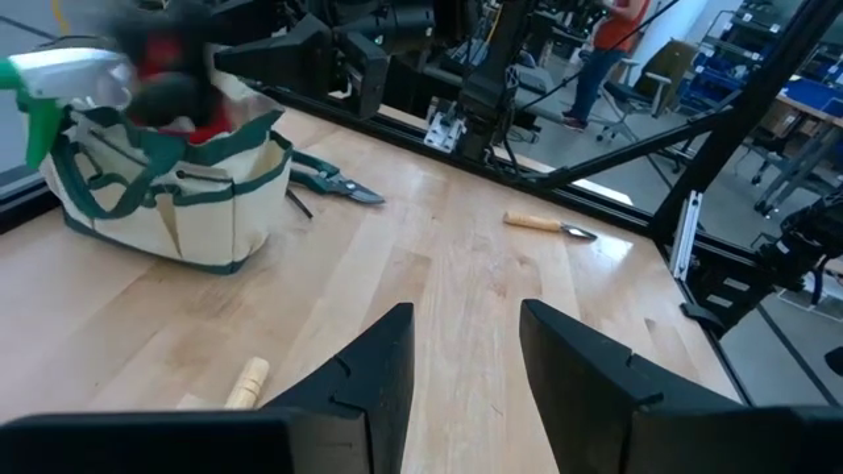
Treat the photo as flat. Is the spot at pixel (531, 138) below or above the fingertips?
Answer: Above.
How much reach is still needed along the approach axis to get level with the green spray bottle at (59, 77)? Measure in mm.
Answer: 175 millimeters.
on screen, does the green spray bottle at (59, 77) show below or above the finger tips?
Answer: Above.
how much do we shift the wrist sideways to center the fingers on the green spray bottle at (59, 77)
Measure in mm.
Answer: 231 millimeters left.
